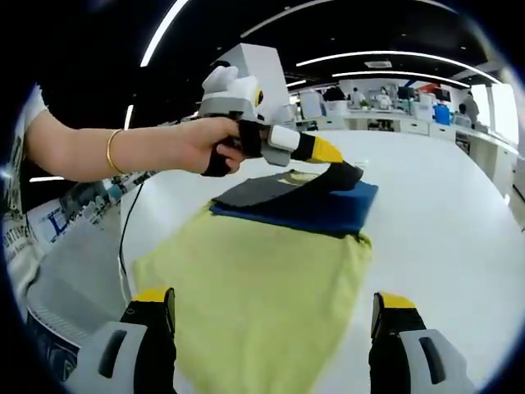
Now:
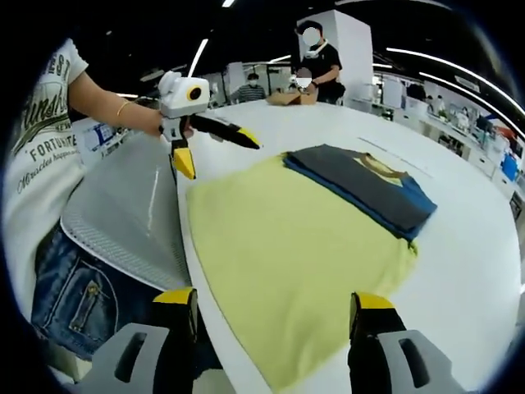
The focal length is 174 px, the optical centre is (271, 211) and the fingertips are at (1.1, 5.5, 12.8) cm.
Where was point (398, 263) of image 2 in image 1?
[350, 262]
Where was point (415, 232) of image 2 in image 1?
[360, 222]
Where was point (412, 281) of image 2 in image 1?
[372, 271]
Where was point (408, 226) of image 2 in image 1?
[349, 220]
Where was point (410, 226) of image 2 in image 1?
[352, 220]
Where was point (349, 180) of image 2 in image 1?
[278, 204]
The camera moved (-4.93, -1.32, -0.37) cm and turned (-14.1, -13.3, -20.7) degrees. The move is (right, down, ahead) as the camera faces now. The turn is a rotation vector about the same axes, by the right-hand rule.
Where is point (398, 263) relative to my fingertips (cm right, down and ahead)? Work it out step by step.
Same point in image 1: (350, 262)
Lens distortion: too large to triangulate
Depth: about 17.4 cm
Right of the camera: about 16.4 cm
Down from the camera: about 6.6 cm
Offset = (right, down, depth) - fingertips = (16.4, 6.6, 17.4) - (1.1, 5.5, 12.8) = (15.3, 1.1, 4.6) cm
Between the fingers? no
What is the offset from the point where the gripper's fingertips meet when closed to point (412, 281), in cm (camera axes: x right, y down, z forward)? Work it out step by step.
Same point in image 1: (372, 271)
Lens distortion: too large to triangulate
Depth: about 15.1 cm
Right of the camera: about 17.6 cm
Down from the camera: about 8.6 cm
Offset = (right, down, depth) - fingertips = (17.6, 8.6, 15.1) - (1.1, 5.5, 12.8) = (16.5, 3.1, 2.3) cm
Between the fingers? no
